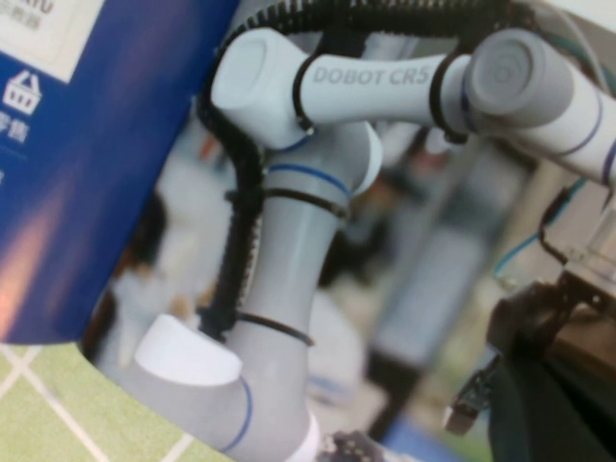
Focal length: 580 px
So how far away from us is point (34, 349) in this picture in m? Answer in JSON.
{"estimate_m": 0.171}
Point (126, 208) from point (553, 443), distance in m? Answer in JSON.
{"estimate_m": 0.104}
Guess how far point (572, 382) is from the lens. (in m) Answer in JSON.
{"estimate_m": 0.102}
Would point (126, 208) be farther from the viewpoint than point (553, 443)? Answer in JSON.
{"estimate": true}
Work out how far point (91, 271) is from the camera's viewpoint. (in m) Answer in JSON.
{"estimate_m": 0.144}
How far apart are point (572, 382) and point (403, 414) in real space, point to point in m? Answer in JSON.
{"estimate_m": 0.044}
please estimate depth for point (397, 339)
(in m) Answer in JSON.
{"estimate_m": 0.137}
How far does the camera sit from point (403, 414) in m? Answer in JSON.
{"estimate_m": 0.137}
